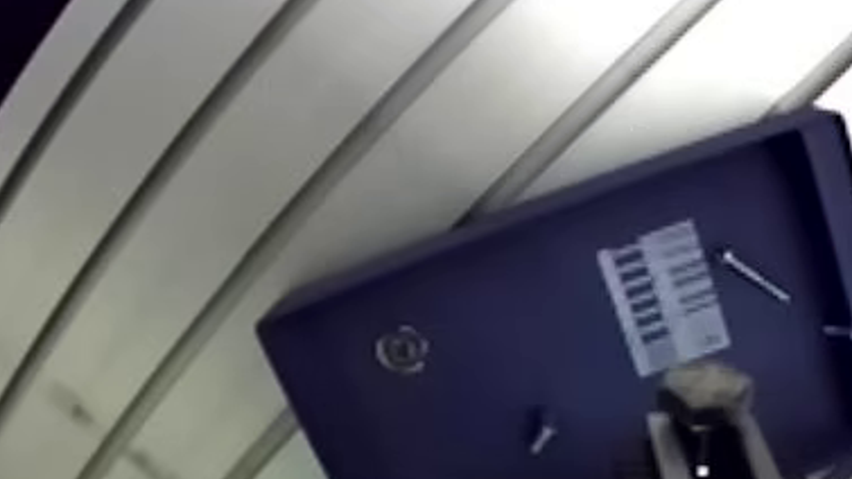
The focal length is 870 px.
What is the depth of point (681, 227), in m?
0.300
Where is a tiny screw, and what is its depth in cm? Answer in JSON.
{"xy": [543, 430], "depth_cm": 32.3}
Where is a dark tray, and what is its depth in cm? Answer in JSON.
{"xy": [473, 387], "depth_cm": 32.0}
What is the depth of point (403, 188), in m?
0.299
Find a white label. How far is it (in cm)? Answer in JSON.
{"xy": [661, 299], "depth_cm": 30.9}
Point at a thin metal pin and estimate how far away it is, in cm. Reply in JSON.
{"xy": [755, 276], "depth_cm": 30.3}
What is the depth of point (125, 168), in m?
0.292
